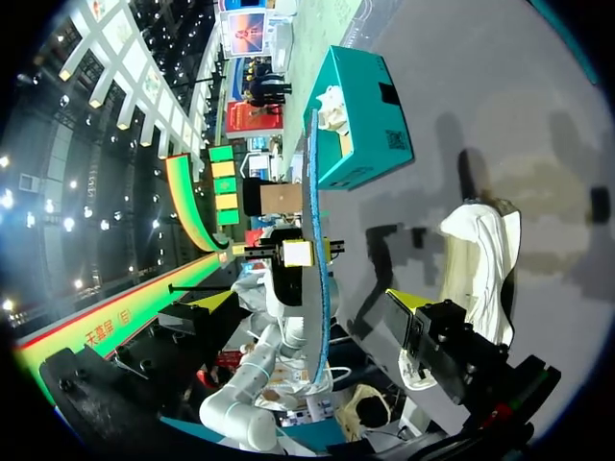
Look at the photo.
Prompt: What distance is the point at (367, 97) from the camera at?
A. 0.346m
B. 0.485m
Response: A

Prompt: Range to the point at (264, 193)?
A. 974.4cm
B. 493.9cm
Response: B

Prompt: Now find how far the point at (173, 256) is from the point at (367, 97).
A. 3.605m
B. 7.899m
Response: B

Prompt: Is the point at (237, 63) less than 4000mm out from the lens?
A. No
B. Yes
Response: A

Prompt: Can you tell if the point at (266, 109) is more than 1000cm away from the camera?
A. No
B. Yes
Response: A

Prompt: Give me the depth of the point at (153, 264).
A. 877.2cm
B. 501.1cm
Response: B

